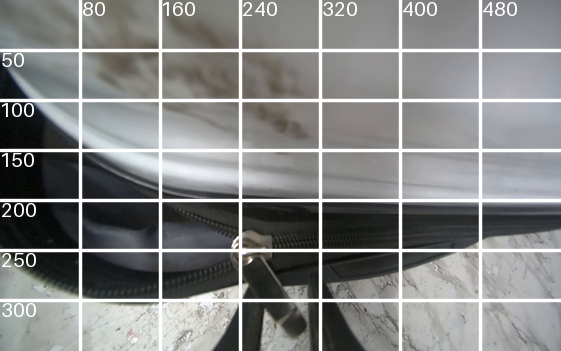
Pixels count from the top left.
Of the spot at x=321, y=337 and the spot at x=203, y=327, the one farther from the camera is the spot at x=203, y=327.
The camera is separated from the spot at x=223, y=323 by 6.7 inches.
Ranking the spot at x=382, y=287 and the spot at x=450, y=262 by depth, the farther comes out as the spot at x=450, y=262.
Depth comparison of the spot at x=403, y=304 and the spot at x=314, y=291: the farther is the spot at x=403, y=304.
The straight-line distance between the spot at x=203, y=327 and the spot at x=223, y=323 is 0.6 inches.
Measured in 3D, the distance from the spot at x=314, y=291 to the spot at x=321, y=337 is 0.6 inches.
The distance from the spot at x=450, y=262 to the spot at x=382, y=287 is 4.6 inches.
